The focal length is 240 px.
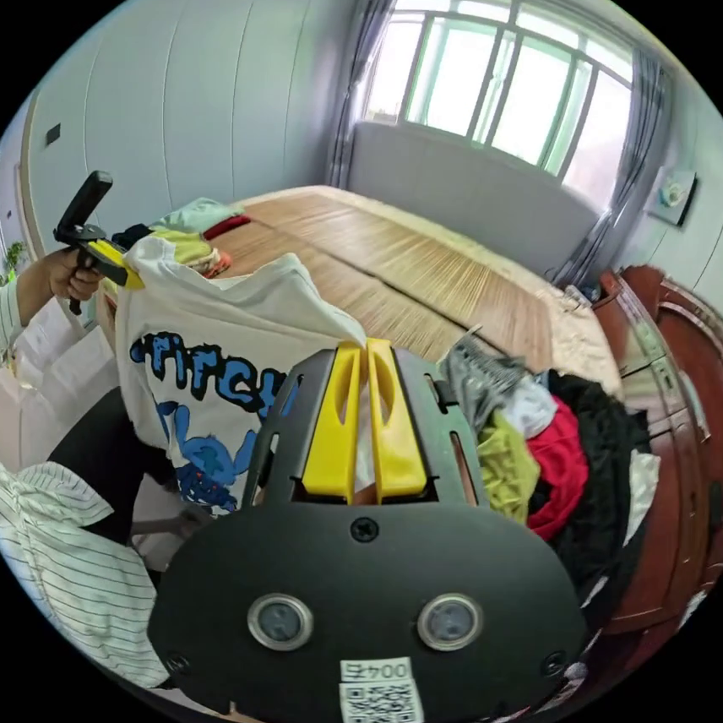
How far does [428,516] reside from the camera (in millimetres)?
47

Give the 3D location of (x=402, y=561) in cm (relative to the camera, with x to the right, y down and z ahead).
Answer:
(0.8, 4.3, 4.0)

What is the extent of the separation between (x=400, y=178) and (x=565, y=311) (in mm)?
1800

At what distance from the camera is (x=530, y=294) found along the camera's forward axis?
3.362ft

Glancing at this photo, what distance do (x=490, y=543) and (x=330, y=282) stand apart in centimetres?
78.0

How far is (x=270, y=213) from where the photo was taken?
3.421ft

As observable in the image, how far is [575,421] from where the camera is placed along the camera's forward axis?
44.1 cm

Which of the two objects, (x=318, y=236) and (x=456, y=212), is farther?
(x=456, y=212)

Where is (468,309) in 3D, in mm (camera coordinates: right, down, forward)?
(387, -186, 788)

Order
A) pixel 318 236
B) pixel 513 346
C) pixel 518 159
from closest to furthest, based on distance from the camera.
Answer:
pixel 513 346 → pixel 318 236 → pixel 518 159

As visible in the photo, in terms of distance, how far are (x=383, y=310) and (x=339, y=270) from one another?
23.8 centimetres

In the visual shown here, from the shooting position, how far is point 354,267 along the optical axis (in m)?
0.829

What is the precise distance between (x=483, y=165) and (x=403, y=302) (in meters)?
1.747

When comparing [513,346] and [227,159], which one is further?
[227,159]

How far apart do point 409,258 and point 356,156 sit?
1.854 metres

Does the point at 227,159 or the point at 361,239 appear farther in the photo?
the point at 227,159

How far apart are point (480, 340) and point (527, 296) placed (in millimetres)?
632

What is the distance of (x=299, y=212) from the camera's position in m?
1.095

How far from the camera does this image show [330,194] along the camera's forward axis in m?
1.396

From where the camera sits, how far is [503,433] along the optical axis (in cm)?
40.0

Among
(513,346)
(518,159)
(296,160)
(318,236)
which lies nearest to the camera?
(513,346)

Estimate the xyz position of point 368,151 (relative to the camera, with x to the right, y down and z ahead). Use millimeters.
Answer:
(51, -2035, 1741)

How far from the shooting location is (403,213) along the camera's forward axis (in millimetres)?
1384
